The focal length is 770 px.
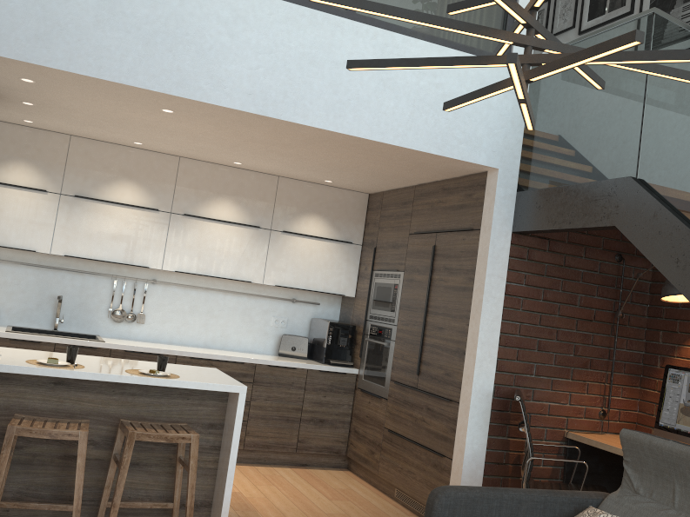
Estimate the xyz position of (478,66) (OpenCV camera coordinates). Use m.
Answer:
(0.37, -0.53, 2.11)

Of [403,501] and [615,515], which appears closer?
[615,515]

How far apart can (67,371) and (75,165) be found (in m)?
2.47

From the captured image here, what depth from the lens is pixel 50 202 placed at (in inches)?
234

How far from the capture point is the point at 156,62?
421 cm

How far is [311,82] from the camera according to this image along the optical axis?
14.9ft

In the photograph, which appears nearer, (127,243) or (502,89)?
(502,89)

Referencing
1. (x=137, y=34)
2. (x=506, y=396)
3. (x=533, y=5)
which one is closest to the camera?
(x=533, y=5)

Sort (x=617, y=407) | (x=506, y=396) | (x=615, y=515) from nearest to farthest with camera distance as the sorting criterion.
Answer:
(x=615, y=515)
(x=506, y=396)
(x=617, y=407)

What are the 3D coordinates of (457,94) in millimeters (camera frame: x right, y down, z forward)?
(721, -1057, 4922)

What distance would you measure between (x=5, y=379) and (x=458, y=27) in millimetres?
3253

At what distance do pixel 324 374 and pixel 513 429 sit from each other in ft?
6.32

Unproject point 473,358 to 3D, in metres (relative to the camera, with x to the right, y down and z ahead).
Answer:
(0.83, 0.64, 4.99)

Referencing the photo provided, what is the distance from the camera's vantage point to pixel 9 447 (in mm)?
3704

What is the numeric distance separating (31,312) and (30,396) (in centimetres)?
220

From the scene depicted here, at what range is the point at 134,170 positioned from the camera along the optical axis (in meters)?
6.19

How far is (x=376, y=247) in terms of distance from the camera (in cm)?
666

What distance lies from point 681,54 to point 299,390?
4.99 m

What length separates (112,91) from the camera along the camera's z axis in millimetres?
4353

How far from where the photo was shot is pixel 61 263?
6280mm

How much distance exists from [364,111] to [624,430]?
7.58 feet

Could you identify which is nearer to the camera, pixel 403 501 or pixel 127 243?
pixel 403 501

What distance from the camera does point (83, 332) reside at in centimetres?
635
